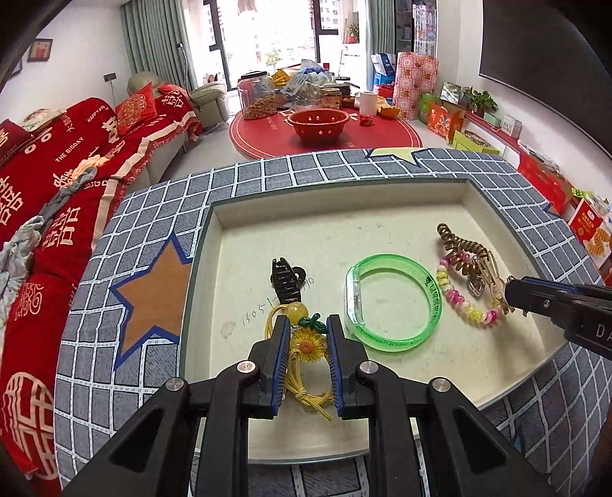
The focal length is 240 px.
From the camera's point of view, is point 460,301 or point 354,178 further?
point 354,178

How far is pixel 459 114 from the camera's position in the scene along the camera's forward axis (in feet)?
4.81

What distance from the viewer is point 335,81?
91.9 cm

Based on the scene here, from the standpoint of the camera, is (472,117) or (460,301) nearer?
(460,301)

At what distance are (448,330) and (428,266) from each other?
6.0 centimetres

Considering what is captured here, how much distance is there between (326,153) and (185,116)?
1.83 metres

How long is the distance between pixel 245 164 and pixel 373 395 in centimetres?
33.8

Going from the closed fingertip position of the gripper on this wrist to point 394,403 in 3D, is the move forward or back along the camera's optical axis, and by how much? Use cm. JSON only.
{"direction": "back", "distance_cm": 7.0}

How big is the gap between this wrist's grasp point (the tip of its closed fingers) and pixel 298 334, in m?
0.01

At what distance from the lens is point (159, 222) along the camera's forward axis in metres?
0.26

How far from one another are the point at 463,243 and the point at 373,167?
17.5 centimetres

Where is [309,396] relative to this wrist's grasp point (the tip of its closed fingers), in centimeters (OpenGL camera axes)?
(0.1, -4.3, 1.0)

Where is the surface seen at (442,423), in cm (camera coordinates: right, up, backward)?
(3.9, -4.7, -4.9)

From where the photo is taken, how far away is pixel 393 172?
290 mm

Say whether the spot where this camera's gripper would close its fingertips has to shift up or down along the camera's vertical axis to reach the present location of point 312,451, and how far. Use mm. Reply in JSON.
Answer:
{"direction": "down", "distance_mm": 79}

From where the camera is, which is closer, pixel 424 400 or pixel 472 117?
pixel 424 400

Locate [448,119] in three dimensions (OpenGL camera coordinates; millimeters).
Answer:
(1223, 1247, -1526)

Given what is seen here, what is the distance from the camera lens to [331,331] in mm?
106

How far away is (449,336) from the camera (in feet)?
0.48

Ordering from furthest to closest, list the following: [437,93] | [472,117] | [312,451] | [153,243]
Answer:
[437,93], [472,117], [153,243], [312,451]

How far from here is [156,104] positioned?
1282mm

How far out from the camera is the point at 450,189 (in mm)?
228

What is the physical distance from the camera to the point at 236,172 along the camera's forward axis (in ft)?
1.04

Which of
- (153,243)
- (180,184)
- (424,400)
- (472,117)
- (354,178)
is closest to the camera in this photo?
(424,400)

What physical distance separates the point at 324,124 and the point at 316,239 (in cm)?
47.9

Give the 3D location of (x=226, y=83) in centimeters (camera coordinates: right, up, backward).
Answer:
(-149.5, 324.3, -319.3)

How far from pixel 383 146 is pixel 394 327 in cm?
60.5
